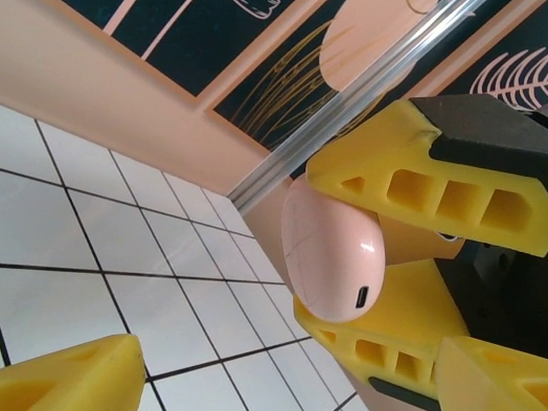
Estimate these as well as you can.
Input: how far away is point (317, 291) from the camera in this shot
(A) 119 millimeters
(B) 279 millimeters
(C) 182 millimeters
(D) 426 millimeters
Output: (A) 119 millimeters
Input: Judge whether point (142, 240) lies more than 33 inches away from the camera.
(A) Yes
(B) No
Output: (B) No
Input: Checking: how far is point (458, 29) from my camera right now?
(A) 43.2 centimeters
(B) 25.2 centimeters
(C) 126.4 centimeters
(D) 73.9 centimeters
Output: (D) 73.9 centimeters
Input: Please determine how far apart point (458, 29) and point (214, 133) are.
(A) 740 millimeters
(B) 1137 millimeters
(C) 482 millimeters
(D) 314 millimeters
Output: (C) 482 millimeters
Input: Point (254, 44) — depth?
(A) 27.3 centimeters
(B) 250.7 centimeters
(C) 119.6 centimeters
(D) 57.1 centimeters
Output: (D) 57.1 centimeters
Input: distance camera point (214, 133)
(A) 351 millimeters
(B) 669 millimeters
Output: (B) 669 millimeters
